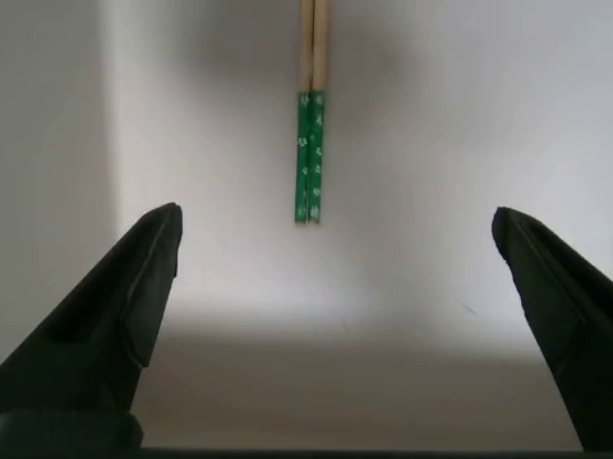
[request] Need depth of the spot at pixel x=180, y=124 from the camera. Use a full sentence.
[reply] The z-distance from the camera to the spot at pixel x=180, y=124 is 25.2 cm.
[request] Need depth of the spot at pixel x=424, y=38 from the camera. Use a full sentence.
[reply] The z-distance from the camera to the spot at pixel x=424, y=38 is 22.8 cm.
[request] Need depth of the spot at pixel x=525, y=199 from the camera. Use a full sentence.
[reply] The z-distance from the camera to the spot at pixel x=525, y=199 is 24.3 cm.
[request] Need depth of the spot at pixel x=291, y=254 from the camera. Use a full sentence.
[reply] The z-distance from the camera to the spot at pixel x=291, y=254 is 26.7 cm.
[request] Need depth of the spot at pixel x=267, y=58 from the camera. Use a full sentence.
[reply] The z-distance from the camera to the spot at pixel x=267, y=58 is 23.8 cm.
